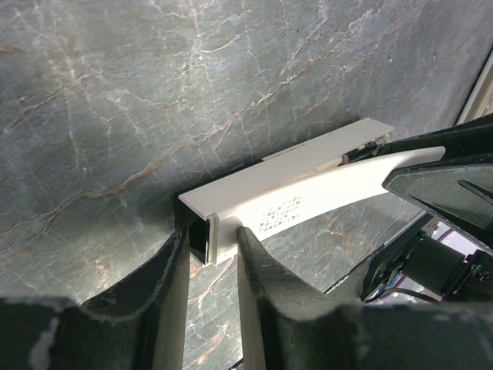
quick check: the remote control @ (303, 191) left or right of the tool tip
Answer: right
How far is the remote control @ (303, 191) from me, looking through this camera, in centimetres?
Answer: 16.3cm
